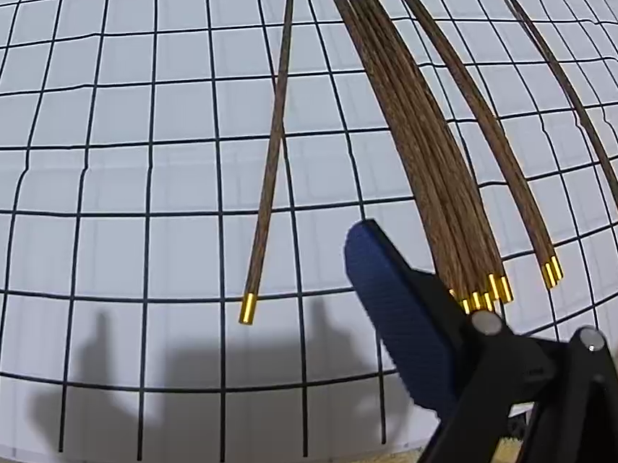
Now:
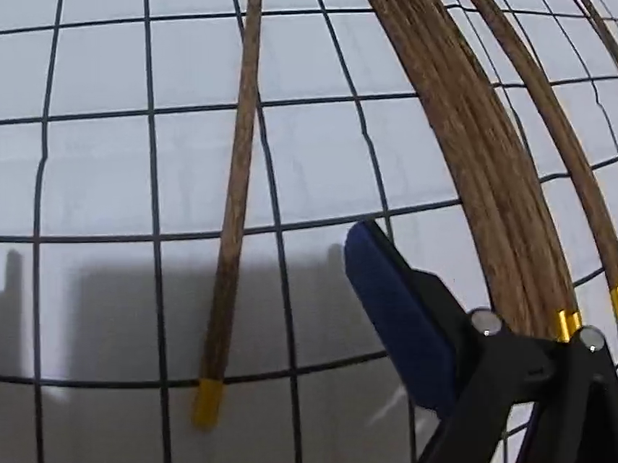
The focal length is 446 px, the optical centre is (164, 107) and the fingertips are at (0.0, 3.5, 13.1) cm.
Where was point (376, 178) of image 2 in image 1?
[355, 181]
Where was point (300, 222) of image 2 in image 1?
[307, 206]
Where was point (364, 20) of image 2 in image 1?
[358, 78]
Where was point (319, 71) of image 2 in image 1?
[324, 113]
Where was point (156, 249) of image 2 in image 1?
[220, 220]
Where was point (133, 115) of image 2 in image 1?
[205, 141]
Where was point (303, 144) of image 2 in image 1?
[310, 159]
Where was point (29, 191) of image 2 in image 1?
[136, 187]
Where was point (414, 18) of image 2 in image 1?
[392, 75]
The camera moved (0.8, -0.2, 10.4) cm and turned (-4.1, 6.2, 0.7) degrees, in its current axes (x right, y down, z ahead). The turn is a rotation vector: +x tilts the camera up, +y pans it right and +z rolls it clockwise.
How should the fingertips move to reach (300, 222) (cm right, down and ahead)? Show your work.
In image 1: (307, 206)
Lens distortion: small
Without the rotation = (307, 206) rotated by (4.1, -6.2, -0.7) degrees = (255, 169)
Disparity in y = 169 - 222 = -53 px
Pixels from centre = 169 - 107 = 62 px
Depth = (focal length · move down - pixels from centre · move ahead) / disparity = (446 · (-0.2) - 62 · 10.4) / (-53) = (-89.2 - 644.8) / (-53) = -734 / (-53) = 13.8 cm
Right of the camera ≈ 4.5 cm
Down from the camera ≈ 3.8 cm
Offset = (right, down, depth) - fingertips = (4.5, 3.8, 13.8) - (0.0, 3.5, 13.1) = (4.5, 0.3, 0.7) cm
Between the fingers? maybe
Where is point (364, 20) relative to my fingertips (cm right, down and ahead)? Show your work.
In image 1: (358, 78)
Lens distortion: large, but it mostly cancels out here
Without the rotation = (358, 78) rotated by (4.1, -6.2, -0.7) degrees = (304, 46)
Disparity in x = 304 - 364 = -60 px
Pixels from centre = 304 - 164 = 140 px
Depth = (focal length · move right - pixels from centre · move ahead) / disparity = (446 · 0.8 - 140 · 10.4) / (-60) = (356.8 - 1456) / (-60) = -1099.2 / (-60) = 18.3 cm
Right of the camera ≈ 9.0 cm
Down from the camera ≈ -3.9 cm
Offset = (right, down, depth) - fingertips = (9.0, -3.9, 18.3) - (0.0, 3.5, 13.1) = (9.0, -7.4, 5.2) cm
Between the fingers? no
